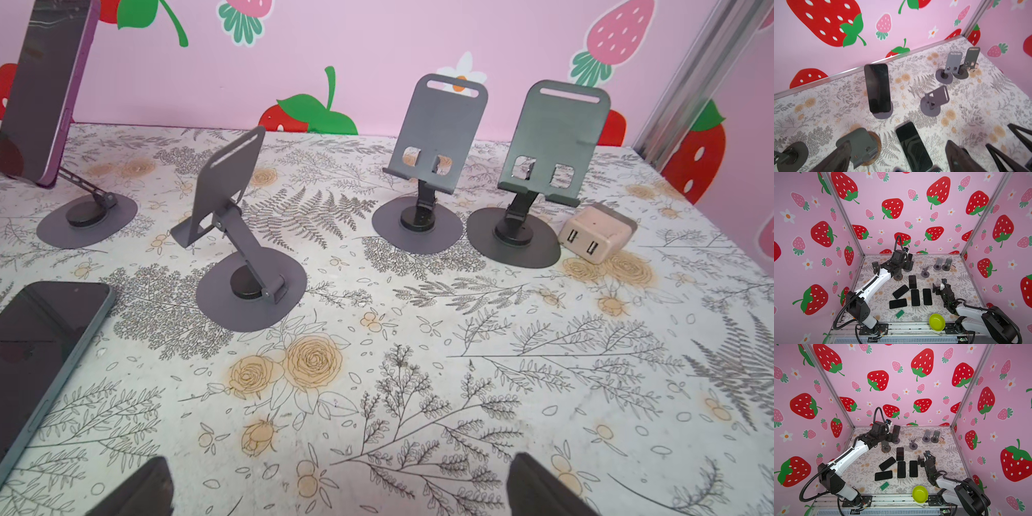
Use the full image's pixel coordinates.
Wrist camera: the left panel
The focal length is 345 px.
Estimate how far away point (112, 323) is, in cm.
25.3
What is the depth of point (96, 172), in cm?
39.9
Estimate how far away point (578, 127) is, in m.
0.26
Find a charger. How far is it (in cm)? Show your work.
Position in the image: (596, 238)
Edge pixels: (582, 256), (610, 209)
Apparent size = sqrt((610 - 582)^2 + (256 - 209)^2) = 55 px
True size: about 4.8 cm
Depth = focal length * true size / apparent size = 345 * 4.8 / 55 = 30.1 cm
